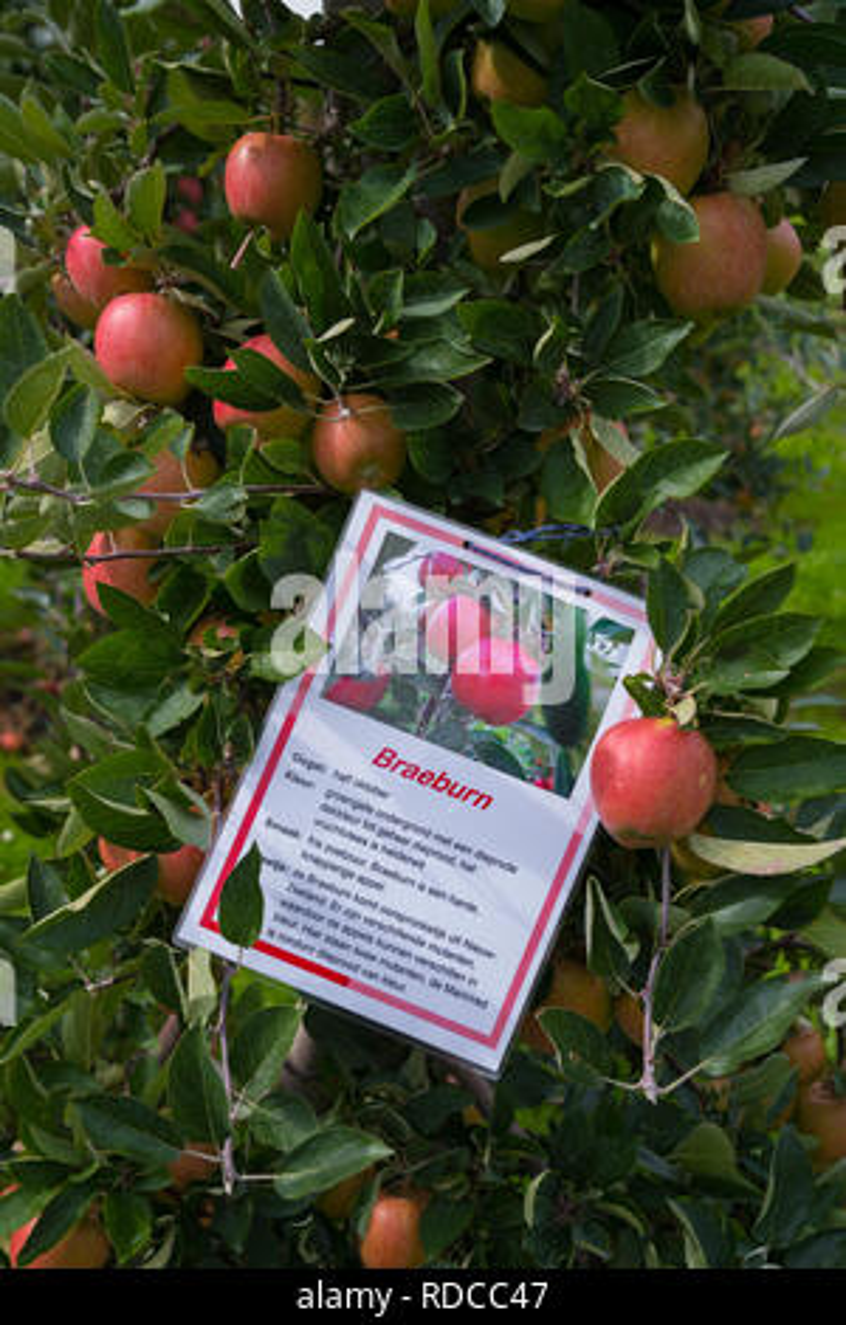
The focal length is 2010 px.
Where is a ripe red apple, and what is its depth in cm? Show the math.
Position in the image: (652, 782)
Endpoints: (624, 844), (678, 725)
Size in the image = sqrt((678 - 624)**2 + (844 - 725)**2) = 131 px
Real size ~ 7.6 cm
Distance from the camera = focal length * real size / size in the image = 2010 * 7.6 / 131 = 116.6 cm
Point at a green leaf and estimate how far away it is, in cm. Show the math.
Position in the image: (97, 911)
Endpoints: (40, 945), (156, 872)
Size in the image = sqrt((156 - 40)**2 + (945 - 872)**2) = 137 px
Real size ~ 8.4 cm
Distance from the camera = focal length * real size / size in the image = 2010 * 8.4 / 137 = 123.2 cm
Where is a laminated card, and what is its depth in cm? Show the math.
Position in the image: (427, 776)
Endpoints: (365, 1019), (483, 539)
Size in the image = sqrt((483 - 365)**2 + (1019 - 539)**2) = 494 px
Real size ~ 30.2 cm
Distance from the camera = focal length * real size / size in the image = 2010 * 30.2 / 494 = 122.9 cm
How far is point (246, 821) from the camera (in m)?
1.238
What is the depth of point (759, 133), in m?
1.313
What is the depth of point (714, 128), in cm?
131.0
